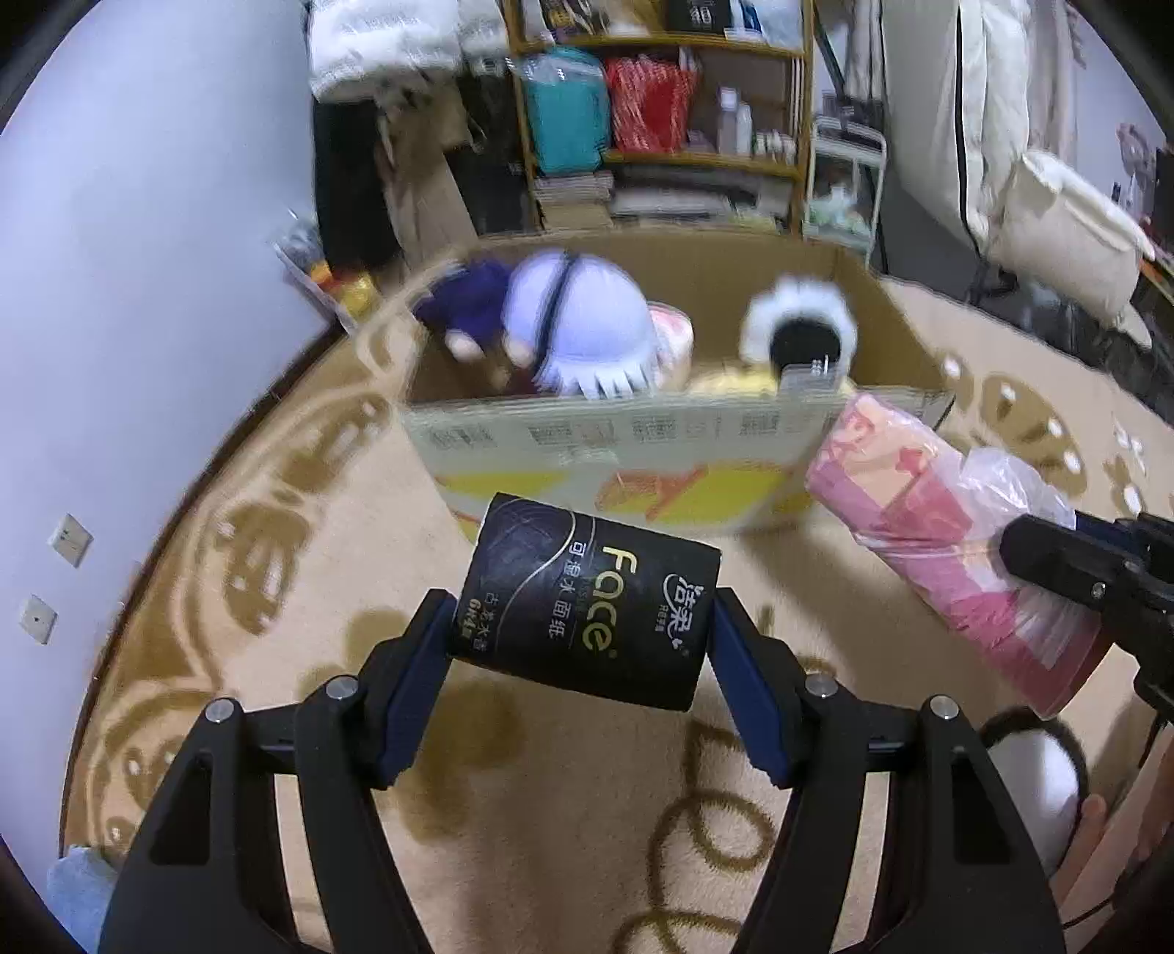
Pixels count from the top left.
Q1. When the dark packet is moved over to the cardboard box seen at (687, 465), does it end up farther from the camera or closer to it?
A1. farther

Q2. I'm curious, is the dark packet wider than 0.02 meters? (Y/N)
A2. Y

